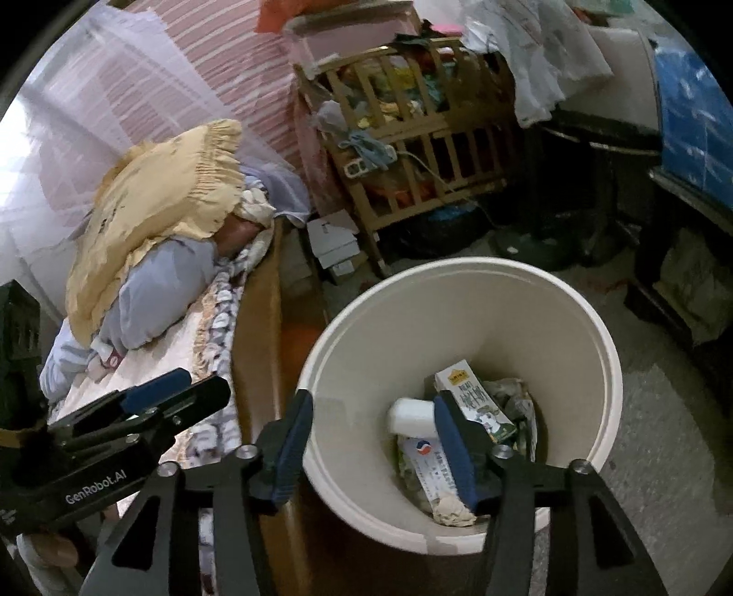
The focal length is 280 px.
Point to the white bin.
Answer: [463, 294]
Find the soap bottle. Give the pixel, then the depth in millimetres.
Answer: The camera can't see the soap bottle from here.
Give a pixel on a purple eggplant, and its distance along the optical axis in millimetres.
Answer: I don't see a purple eggplant.
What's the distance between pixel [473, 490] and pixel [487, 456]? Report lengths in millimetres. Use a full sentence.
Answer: Taking depth into account, pixel [473, 490] and pixel [487, 456] are 12 millimeters apart.
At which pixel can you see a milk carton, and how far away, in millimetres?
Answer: [477, 394], 322 millimeters
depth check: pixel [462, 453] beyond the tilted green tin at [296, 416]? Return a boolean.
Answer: I can't tell, because I don't see any tilted green tin.
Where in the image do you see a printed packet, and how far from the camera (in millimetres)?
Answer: [424, 463], 314 millimeters
